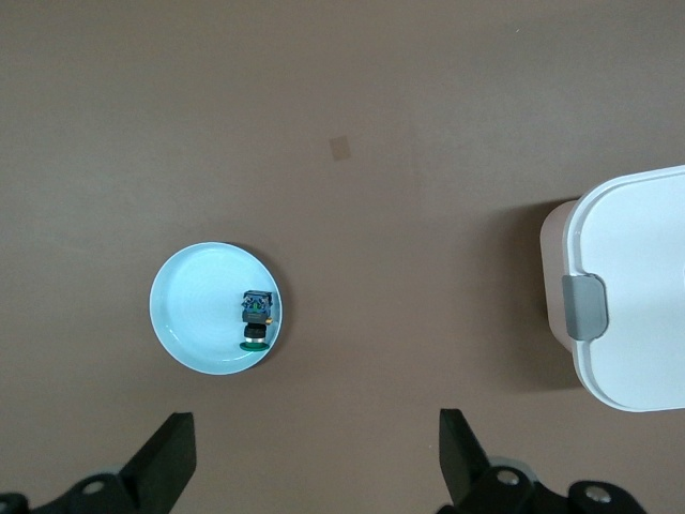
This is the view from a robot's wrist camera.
[request] For my lab report, what is the width of the blue plate? Reply in plain English.
[reply] The span of the blue plate from edge to edge is 18.1 cm.
[request] Tell me the distance from the camera to the blue plate. Reply in plain English.
[reply] The camera's distance to the blue plate comes out to 57.5 cm.
